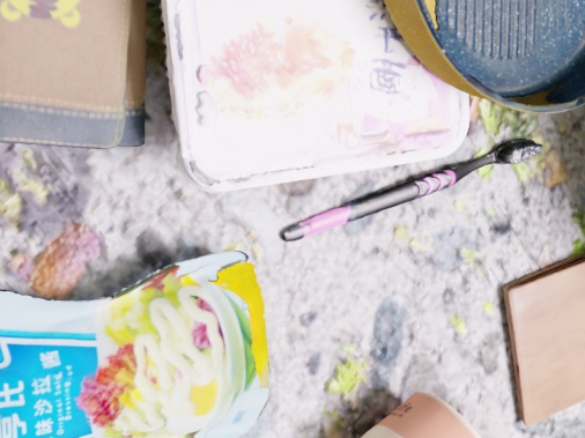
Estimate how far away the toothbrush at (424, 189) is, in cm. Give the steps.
Edges: (280, 233), (537, 143)
Actual span parallel to the image plane ≈ 16.3 cm
Span in the image = √((537 − 280)² + (233 − 143)²) = 272 px
Focal length ≈ 1060 px
Distance from the camera = focal length × actual span / span in the image = 1060 × 16.3 / 272 = 63.5 cm
